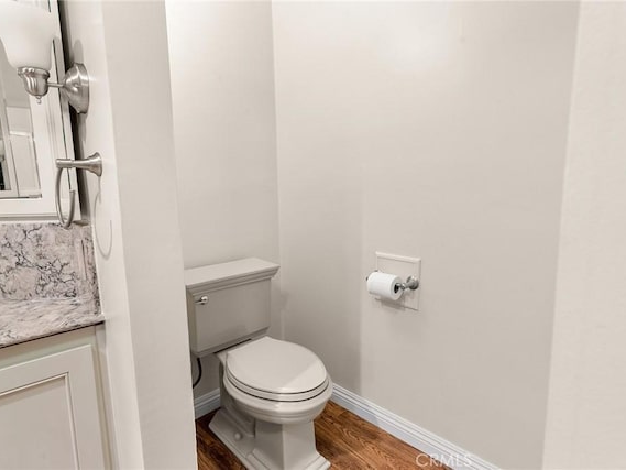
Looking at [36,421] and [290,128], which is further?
[290,128]

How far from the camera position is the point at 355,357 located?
5.83 ft

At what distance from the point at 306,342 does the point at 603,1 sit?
1889 mm

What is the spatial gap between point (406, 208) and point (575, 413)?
112 centimetres

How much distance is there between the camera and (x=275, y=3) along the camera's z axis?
1.86 metres

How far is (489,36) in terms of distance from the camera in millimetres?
1194

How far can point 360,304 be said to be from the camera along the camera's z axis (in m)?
1.72

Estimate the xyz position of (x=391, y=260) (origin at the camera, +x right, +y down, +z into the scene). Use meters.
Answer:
(0.34, 0.11, 1.56)

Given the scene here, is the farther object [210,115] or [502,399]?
[210,115]

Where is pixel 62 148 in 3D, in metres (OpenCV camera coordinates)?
(-0.82, -0.28, 1.15)

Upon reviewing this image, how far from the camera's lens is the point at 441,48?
1.31 meters

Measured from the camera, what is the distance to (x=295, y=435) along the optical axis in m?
1.44

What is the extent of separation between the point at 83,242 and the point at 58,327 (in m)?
0.32

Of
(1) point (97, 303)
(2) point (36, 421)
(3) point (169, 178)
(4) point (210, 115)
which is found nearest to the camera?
(3) point (169, 178)

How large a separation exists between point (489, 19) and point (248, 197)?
1276mm

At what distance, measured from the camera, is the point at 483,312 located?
1.31m

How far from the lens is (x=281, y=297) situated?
6.93 ft

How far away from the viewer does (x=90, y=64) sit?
0.80 m

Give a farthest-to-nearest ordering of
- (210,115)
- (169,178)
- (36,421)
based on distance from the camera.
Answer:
(210,115)
(36,421)
(169,178)

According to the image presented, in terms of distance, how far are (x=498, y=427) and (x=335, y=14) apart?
6.00ft

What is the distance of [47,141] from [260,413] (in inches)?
47.0

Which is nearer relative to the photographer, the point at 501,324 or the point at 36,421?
the point at 36,421

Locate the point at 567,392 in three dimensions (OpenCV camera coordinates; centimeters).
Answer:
(29, 18, 42)
